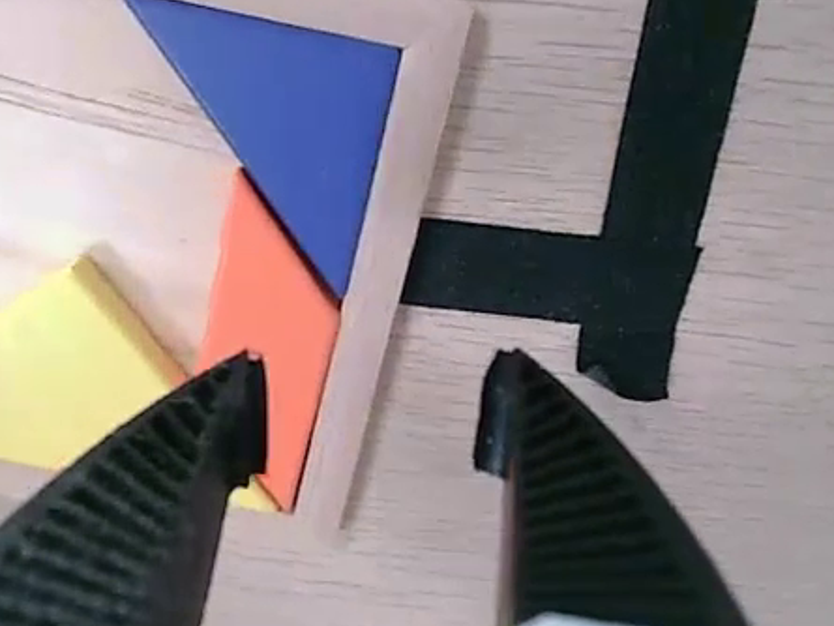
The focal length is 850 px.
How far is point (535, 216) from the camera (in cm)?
16.4
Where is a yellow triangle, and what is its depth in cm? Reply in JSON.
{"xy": [32, 372], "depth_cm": 17.5}
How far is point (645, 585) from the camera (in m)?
0.086
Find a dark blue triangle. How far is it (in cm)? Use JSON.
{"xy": [283, 111], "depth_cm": 15.4}
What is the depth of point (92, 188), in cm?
16.6
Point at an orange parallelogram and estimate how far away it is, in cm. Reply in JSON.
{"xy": [272, 328], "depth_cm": 17.0}
